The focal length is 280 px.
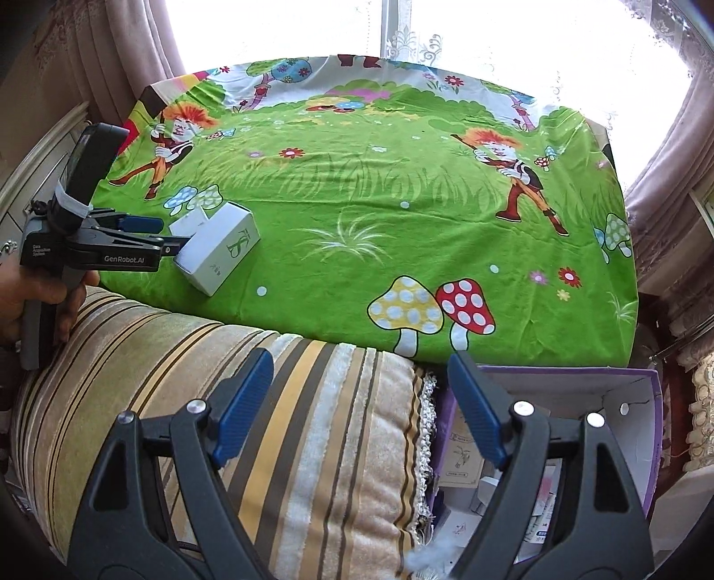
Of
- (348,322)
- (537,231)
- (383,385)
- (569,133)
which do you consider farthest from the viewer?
(569,133)

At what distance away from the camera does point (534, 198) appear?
325mm

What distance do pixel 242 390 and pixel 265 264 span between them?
19.1 cm

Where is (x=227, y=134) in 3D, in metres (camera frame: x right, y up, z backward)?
(-0.245, 0.260, -0.410)

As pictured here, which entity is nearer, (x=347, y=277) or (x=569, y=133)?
(x=347, y=277)

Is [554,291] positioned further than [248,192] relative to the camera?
No

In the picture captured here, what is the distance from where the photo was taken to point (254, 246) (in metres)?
0.270

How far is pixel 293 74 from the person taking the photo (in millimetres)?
509

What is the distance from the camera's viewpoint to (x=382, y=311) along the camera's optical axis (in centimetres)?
23.4

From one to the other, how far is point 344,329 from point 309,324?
0.099 ft

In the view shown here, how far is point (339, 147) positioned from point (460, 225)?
209 mm

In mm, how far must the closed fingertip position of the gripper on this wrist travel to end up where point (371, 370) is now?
60

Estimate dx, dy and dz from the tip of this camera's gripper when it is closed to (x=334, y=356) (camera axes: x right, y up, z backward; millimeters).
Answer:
(-20, -18, -55)

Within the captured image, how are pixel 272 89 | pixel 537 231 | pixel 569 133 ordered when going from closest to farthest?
1. pixel 537 231
2. pixel 569 133
3. pixel 272 89

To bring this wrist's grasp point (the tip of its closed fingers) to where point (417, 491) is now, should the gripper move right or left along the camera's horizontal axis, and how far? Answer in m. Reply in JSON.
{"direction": "right", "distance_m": 0.033}

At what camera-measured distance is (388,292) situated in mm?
245

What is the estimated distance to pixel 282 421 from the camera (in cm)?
12.8

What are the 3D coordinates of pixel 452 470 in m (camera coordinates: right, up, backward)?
(0.086, -0.181, -0.201)

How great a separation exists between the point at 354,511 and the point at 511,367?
16.7 centimetres

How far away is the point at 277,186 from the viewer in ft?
1.055

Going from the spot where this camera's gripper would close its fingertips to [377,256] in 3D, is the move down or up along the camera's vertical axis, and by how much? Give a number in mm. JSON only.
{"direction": "up", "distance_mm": 57}

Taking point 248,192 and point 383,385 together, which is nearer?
point 383,385

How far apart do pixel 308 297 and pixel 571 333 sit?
10.45 inches

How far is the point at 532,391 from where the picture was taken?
0.837 ft

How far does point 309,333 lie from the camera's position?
0.733 feet

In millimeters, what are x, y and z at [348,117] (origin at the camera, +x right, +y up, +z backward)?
(-24, 285, -431)
